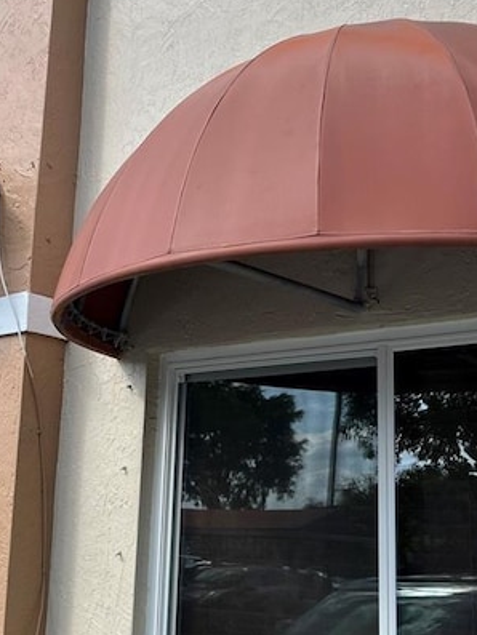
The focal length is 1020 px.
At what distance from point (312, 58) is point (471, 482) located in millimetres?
1966

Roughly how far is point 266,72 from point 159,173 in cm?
62

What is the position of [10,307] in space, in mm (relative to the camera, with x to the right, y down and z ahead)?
(-1325, -56, 5862)

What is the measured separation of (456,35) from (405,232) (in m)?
1.17

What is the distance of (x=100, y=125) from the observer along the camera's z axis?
6226 mm

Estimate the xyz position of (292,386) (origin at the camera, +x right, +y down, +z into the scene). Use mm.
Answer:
(272, 351, 5237)

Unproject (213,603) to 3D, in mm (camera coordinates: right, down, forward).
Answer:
(-131, 1484, 5303)

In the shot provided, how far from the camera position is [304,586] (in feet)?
16.3

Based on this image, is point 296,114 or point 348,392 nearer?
point 296,114

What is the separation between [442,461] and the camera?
466 centimetres

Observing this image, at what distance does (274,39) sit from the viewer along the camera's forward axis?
18.2 ft

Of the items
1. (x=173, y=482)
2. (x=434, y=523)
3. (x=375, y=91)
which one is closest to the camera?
(x=375, y=91)

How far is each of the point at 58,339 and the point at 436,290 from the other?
7.79 feet

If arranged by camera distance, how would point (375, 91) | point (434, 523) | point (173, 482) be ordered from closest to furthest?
point (375, 91) < point (434, 523) < point (173, 482)

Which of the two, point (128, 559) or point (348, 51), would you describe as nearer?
point (348, 51)

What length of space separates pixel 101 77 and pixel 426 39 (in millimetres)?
2781

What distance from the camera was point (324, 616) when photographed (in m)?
4.89

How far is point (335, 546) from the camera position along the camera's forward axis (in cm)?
492

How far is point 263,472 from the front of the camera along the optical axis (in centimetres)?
527

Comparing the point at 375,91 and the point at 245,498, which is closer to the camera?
the point at 375,91

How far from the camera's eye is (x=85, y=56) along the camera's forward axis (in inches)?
254

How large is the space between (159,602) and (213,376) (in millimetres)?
1224

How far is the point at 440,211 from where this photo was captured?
3414 millimetres
